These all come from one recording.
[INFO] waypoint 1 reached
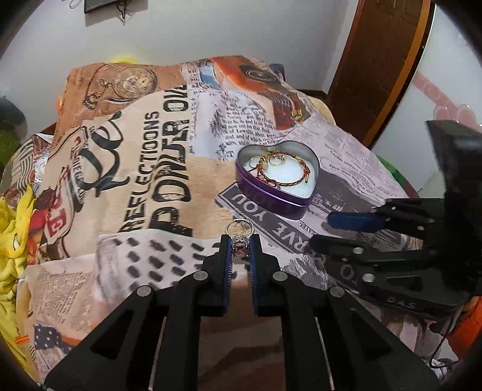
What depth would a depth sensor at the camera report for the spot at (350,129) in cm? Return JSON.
{"result_cm": 169}

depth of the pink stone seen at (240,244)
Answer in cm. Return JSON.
{"result_cm": 13}

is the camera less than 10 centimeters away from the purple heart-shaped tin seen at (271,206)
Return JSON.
{"result": false}

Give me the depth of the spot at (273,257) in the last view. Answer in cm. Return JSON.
{"result_cm": 10}

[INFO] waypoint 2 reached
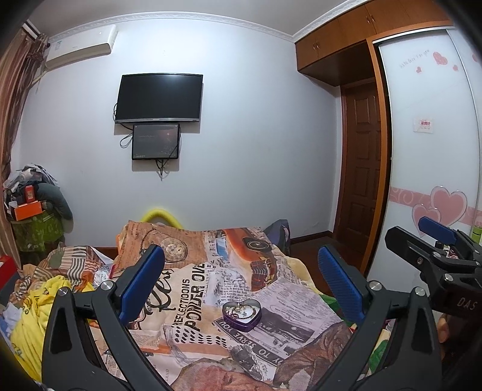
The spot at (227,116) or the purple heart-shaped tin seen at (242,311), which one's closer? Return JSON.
{"result": "purple heart-shaped tin seen at (242,311)"}

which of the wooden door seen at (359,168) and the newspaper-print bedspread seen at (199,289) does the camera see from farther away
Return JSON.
{"result": "wooden door"}

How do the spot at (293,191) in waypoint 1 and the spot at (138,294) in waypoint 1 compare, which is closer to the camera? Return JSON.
{"result": "spot at (138,294) in waypoint 1"}

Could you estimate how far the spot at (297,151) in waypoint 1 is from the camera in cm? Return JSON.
{"result_cm": 23}

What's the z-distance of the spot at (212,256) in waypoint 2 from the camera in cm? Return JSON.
{"result_cm": 78}

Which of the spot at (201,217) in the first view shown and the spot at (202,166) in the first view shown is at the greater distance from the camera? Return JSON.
{"result": "spot at (202,166) in the first view shown"}

